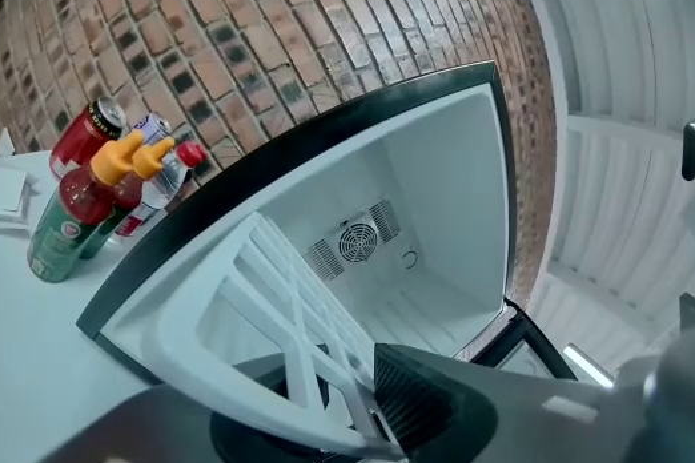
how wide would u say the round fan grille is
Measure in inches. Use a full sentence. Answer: The real-world width of the round fan grille is close to 3.1 inches.
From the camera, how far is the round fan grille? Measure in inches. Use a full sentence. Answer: The round fan grille lies at roughly 15.2 inches from the camera.
